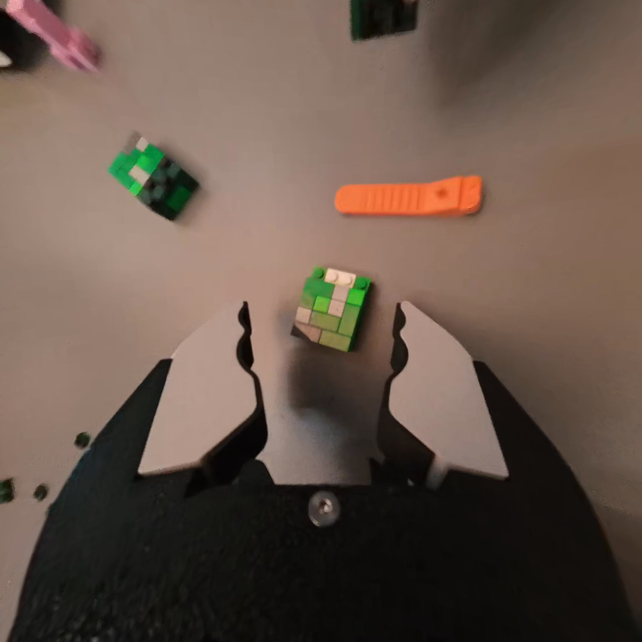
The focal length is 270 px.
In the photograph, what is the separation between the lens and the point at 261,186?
17.0cm

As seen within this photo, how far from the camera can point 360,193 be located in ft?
0.49

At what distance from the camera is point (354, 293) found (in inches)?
5.36

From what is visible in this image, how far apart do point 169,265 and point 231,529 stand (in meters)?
0.18

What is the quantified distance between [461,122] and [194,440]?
190mm

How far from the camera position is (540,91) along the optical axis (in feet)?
0.45

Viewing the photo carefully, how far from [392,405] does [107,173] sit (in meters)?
0.25

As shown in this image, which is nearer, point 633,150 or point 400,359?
point 400,359

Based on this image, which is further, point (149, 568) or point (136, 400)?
point (136, 400)

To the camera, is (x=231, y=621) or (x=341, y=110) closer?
(x=231, y=621)

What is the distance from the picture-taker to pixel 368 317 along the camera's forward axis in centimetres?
15.1

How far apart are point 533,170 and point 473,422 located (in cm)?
13.9

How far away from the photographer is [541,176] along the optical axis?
135mm

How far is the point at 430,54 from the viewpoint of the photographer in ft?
0.49

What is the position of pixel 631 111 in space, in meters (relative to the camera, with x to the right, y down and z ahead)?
(0.147, -0.099, 0.127)

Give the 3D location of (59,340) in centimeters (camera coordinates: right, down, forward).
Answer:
(-19.4, 1.5, 20.0)

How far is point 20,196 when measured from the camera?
0.22m

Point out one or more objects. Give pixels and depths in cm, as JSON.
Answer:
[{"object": "orange brick separator", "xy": [408, 198], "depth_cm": 14.3}, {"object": "grey table", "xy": [486, 312], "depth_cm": 13.7}, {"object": "larger green block", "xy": [152, 177], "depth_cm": 16.9}]
